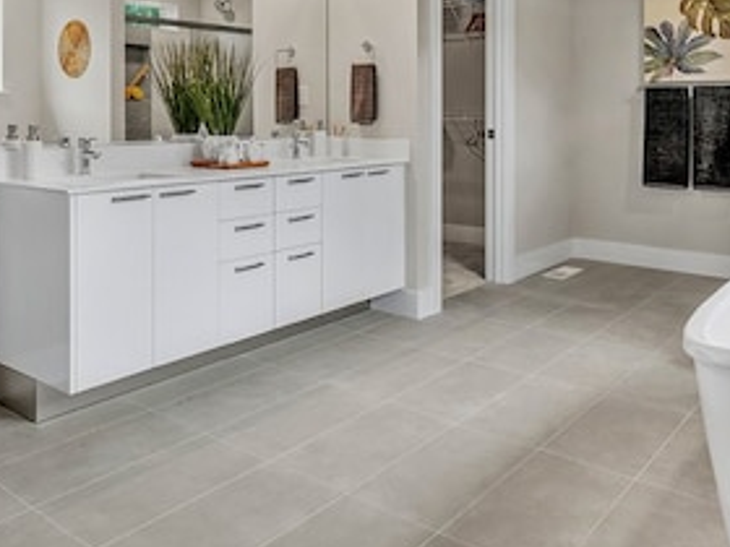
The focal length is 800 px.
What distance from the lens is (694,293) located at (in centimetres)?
504

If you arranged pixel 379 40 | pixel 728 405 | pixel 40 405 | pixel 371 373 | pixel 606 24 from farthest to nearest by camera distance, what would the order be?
pixel 606 24, pixel 379 40, pixel 371 373, pixel 40 405, pixel 728 405

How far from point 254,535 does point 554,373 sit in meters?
1.77

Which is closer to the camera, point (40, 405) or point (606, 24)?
point (40, 405)

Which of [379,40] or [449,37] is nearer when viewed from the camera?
[379,40]

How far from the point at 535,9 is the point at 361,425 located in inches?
145

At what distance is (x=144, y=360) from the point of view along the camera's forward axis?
3035 millimetres

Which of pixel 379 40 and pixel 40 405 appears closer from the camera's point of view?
pixel 40 405

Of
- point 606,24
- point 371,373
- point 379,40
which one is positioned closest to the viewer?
point 371,373

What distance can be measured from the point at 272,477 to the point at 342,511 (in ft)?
1.01

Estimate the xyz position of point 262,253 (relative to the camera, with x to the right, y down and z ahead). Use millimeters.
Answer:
(-453, -91, 3530)

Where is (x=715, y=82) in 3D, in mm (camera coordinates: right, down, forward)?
(2379, -1306, 5406)

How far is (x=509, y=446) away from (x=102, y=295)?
59.2 inches

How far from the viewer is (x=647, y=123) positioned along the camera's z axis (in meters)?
5.73

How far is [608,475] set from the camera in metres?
2.52

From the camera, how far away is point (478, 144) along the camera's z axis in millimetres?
6678

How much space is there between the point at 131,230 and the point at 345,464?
3.77ft

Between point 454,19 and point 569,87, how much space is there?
1167mm

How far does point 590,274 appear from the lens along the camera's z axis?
18.4ft

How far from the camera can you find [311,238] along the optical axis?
12.5ft

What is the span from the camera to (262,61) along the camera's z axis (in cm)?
426

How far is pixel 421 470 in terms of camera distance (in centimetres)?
255

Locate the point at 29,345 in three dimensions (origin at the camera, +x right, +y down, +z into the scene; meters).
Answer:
(-1.22, 0.26, 2.92)
